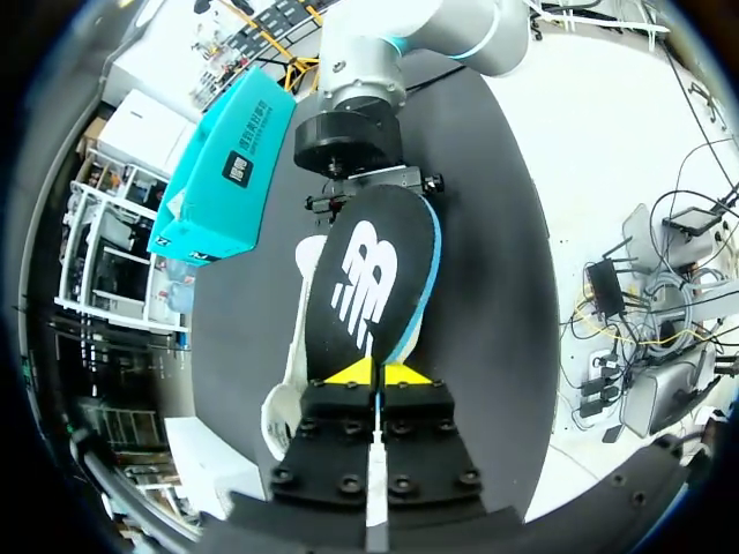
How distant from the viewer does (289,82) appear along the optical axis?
1932 mm

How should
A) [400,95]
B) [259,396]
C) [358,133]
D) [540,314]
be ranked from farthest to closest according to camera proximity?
[259,396] > [400,95] > [540,314] > [358,133]

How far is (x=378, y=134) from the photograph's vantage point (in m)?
0.169

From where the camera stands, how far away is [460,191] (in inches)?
9.60

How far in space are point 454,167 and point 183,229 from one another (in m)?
0.390

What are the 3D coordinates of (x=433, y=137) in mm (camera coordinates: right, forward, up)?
(76, 275, 173)

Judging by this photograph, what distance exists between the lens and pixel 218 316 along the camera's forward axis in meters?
0.413

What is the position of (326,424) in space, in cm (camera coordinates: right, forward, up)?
(-1.7, 7.1, -5.3)

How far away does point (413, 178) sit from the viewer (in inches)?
7.48

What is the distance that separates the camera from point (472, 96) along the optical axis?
0.262m

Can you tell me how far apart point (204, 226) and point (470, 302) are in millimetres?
365

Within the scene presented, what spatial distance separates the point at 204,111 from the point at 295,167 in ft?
12.353

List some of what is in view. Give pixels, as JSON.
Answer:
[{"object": "white shoe", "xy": [298, 339]}, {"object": "insole", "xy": [370, 271]}]

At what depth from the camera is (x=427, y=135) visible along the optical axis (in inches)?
11.01

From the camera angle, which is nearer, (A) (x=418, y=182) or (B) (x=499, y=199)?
(A) (x=418, y=182)

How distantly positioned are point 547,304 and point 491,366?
0.255 ft

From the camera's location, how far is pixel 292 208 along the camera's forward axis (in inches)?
14.34

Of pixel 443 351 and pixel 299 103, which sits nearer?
pixel 443 351
